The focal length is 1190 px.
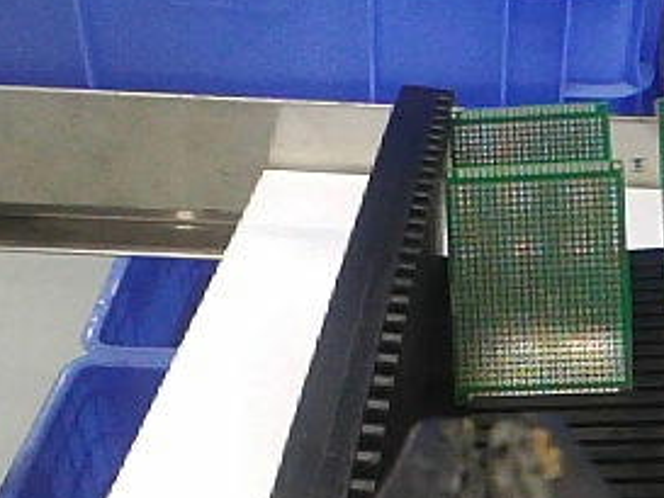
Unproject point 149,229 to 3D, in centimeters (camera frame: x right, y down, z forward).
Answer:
(-9.5, -1.0, 64.8)

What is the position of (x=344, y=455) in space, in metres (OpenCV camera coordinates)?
(0.003, 0.044, 0.255)

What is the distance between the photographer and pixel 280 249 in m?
0.536

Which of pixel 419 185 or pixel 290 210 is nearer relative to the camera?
pixel 419 185

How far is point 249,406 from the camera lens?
1.426 ft

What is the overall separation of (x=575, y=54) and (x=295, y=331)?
20.1cm

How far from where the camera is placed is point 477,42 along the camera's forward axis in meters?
0.566

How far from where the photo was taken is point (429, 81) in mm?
583

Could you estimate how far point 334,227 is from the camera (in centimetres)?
55.4

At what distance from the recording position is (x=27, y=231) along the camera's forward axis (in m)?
0.663

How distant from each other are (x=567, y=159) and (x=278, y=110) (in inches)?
7.81

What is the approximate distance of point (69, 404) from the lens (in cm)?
100.8

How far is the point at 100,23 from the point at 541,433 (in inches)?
19.83

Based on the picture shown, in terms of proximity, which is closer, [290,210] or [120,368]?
[290,210]

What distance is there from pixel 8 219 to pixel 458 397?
0.350 meters

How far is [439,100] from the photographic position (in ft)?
1.440

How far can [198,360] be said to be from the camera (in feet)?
1.511

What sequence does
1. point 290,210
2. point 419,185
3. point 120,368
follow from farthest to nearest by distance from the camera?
point 120,368
point 290,210
point 419,185

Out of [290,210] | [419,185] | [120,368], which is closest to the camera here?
[419,185]

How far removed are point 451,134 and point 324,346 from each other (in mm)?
158

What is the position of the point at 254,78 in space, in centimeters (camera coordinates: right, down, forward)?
(-3.8, -8.4, 59.6)

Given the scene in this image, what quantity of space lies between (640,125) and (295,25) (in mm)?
174
